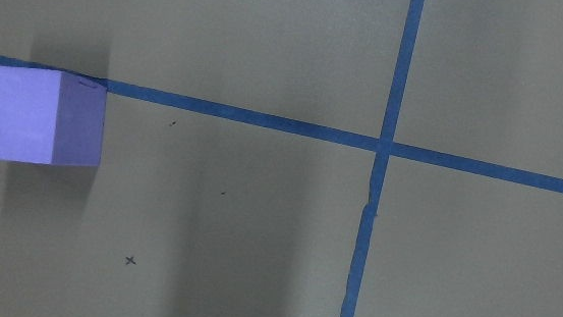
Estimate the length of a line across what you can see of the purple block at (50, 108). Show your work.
Physical size ≈ 5.9 cm
Endpoints: (46, 164), (54, 70)
Size in pixels = sqrt((54 - 46)^2 + (164 - 70)^2) = 94 px
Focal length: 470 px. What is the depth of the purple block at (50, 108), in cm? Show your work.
Distance from the camera = focal length * physical size / size in pixels = 470 * 5.9 / 94 = 29.5 cm
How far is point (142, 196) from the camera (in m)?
0.351
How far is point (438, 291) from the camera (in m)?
0.345
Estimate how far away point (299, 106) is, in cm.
35.3
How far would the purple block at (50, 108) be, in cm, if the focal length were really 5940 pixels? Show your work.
Distance from the camera = focal length * physical size / size in pixels = 5940 * 5.9 / 94 = 372.8 cm
